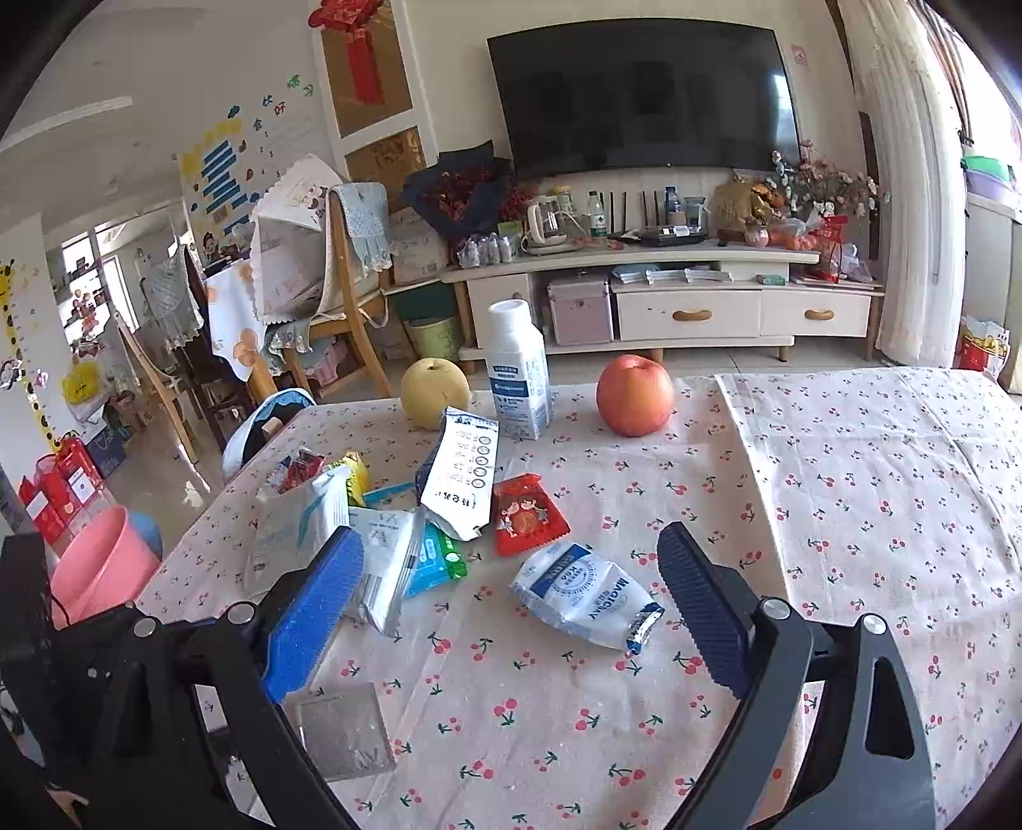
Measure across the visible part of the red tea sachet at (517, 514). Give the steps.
Actual size ≈ 4.8 cm
Opposite edges: (494, 522), (553, 503)
Size in the image = sqrt((553 - 494)^2 + (522 - 503)^2) = 62 px
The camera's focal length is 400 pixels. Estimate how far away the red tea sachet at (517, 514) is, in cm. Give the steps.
Depth = focal length * actual size / size in the image = 400 * 4.8 / 62 = 31.0 cm
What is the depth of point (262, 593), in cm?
26.0
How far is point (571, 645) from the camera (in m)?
0.21
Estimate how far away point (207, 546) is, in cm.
33.3
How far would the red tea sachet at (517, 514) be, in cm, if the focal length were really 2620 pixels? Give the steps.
Depth = focal length * actual size / size in the image = 2620 * 4.8 / 62 = 202.8 cm
